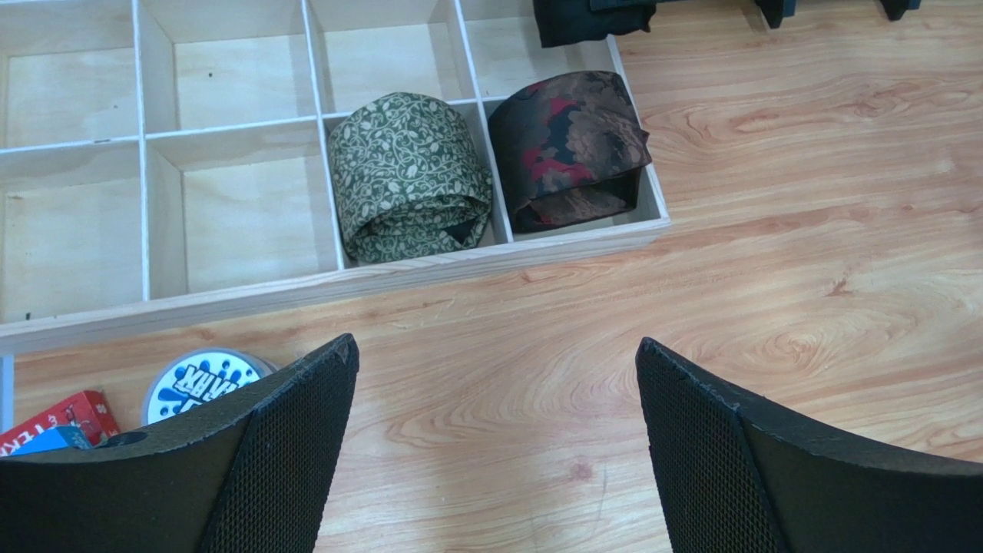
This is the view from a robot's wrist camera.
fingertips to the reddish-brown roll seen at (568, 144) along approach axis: 17.6 centimeters
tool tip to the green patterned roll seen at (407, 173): 16.6 centimeters
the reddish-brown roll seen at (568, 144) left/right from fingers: 4.2 centimeters right
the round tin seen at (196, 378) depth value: 26.2 centimeters
